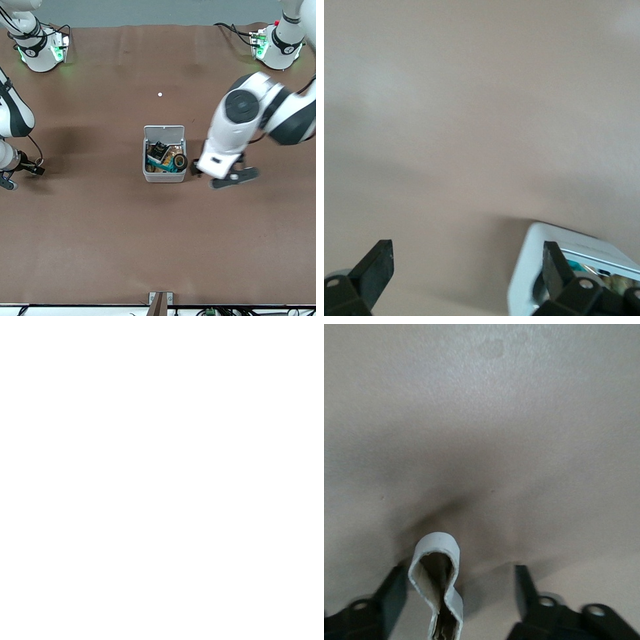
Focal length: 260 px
1. How distant is the pale looped strip at (x=438, y=580) from the gripper fingertips?
17 millimetres
